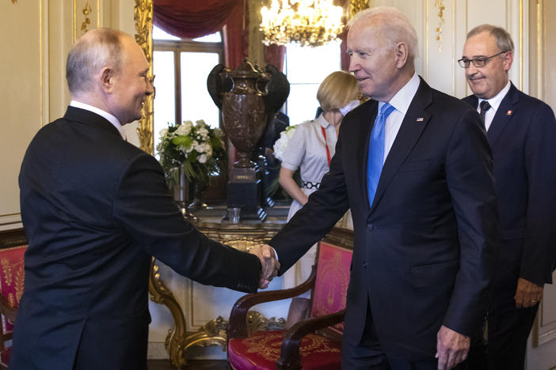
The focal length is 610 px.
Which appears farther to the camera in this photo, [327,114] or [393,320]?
[327,114]

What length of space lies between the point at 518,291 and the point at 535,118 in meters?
0.80

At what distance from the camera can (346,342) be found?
221cm

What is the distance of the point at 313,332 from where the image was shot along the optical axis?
10.5 feet

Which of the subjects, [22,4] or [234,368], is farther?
[22,4]

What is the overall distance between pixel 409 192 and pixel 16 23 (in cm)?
289

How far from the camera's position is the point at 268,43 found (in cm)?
445

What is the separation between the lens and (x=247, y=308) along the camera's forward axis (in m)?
3.33

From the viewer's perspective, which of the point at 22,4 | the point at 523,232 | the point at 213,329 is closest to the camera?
the point at 523,232

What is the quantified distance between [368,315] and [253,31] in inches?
112

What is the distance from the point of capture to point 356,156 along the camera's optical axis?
221cm

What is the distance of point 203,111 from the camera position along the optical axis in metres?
4.52

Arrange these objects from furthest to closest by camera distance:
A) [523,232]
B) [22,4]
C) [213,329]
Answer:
[213,329], [22,4], [523,232]

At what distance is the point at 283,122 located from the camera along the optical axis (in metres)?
4.46

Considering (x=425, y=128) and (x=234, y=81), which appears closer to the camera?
(x=425, y=128)

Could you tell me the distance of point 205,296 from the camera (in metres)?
4.56

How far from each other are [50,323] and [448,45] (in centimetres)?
315

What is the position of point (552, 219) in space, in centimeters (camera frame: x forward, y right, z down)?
(276, 124, 16)

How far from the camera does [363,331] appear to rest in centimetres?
214

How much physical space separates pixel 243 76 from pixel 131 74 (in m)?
2.44

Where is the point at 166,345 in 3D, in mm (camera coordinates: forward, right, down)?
(4480, -816, 1176)

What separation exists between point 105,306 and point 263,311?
9.28 ft

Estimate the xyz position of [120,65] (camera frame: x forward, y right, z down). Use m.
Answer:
(1.94, -0.50, -0.38)
